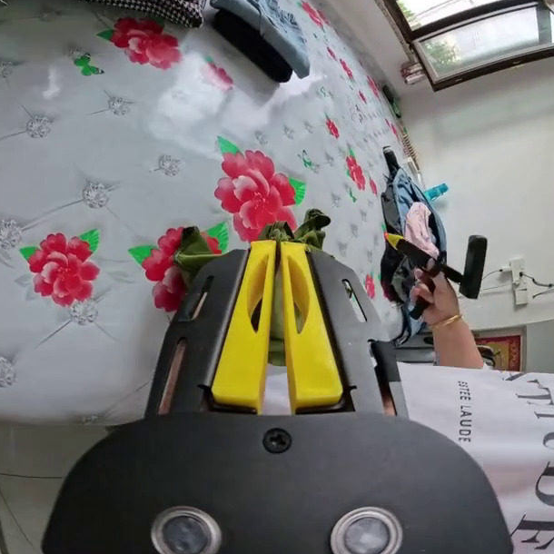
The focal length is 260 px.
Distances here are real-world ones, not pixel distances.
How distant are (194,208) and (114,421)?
31.0cm

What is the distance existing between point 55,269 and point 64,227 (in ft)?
0.16

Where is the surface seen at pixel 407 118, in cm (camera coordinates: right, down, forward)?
(119.0, -139.6, 183.5)

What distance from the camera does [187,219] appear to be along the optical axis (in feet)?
1.15

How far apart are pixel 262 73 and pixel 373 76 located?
1.70 m

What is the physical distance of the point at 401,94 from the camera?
1.80 meters

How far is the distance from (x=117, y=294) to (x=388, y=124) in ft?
6.21

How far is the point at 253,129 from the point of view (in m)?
0.47

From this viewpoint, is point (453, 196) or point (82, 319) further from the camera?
point (453, 196)

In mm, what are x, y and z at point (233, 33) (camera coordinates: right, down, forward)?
(-106, -561, 416)

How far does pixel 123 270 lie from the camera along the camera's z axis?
280 millimetres

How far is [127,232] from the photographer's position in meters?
0.29

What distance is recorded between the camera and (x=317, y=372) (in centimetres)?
7.2

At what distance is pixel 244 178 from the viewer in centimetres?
43.9

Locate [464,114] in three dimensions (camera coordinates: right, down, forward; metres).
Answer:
(1.551, -1.268, 1.465)

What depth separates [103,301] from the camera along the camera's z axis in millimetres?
258

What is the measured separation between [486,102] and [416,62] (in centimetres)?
67.3

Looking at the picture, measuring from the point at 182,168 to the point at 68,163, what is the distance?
16.6 centimetres

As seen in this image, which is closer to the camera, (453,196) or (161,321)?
(161,321)

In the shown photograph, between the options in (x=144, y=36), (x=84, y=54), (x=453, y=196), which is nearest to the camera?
(x=84, y=54)

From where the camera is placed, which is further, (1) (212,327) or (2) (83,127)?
(2) (83,127)

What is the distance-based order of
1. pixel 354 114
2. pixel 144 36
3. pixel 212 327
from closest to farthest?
1. pixel 212 327
2. pixel 144 36
3. pixel 354 114

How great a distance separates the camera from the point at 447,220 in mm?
1650
